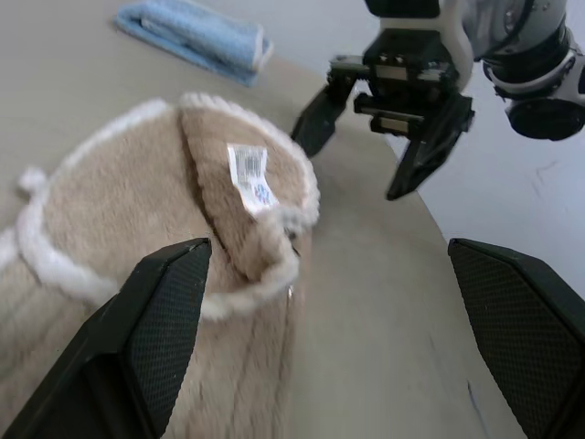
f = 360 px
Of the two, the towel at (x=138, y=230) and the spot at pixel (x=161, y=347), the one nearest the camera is the spot at pixel (x=161, y=347).
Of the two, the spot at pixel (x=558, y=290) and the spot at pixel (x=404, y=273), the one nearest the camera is the spot at pixel (x=558, y=290).
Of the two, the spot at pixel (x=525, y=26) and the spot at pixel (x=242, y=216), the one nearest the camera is the spot at pixel (x=242, y=216).
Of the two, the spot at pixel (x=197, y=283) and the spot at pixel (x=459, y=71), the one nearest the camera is the spot at pixel (x=197, y=283).
